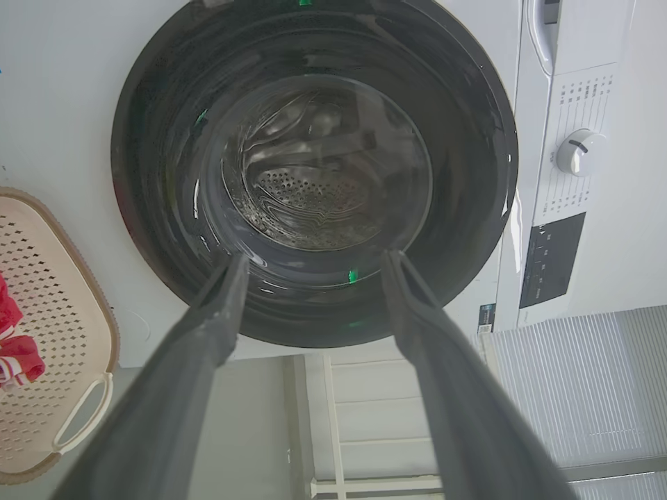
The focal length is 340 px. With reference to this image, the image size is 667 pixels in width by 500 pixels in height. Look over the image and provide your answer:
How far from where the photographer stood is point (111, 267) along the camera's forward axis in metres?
0.523

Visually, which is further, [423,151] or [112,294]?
[112,294]

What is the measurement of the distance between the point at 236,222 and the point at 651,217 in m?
0.637

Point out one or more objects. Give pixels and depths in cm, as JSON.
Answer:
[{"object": "closed washing machine door", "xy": [314, 166], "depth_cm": 48.4}]

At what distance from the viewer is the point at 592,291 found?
598 millimetres

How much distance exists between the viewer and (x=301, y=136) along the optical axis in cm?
46.2

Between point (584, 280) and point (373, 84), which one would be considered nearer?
point (373, 84)

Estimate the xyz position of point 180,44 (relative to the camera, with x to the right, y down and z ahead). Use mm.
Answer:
(-156, -210, 333)

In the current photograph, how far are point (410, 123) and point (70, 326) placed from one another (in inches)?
22.32

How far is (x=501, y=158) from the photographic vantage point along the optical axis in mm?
391

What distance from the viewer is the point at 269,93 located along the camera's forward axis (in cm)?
40.7

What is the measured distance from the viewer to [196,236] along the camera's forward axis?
0.471m

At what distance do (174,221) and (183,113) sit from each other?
0.144 metres

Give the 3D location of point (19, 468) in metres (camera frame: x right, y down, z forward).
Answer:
(-0.344, 0.241, 0.351)

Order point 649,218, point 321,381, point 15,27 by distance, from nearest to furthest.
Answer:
point 15,27, point 649,218, point 321,381

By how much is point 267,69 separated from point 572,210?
1.492 ft

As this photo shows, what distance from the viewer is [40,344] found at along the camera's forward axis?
0.495 metres

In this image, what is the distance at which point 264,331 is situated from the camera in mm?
533
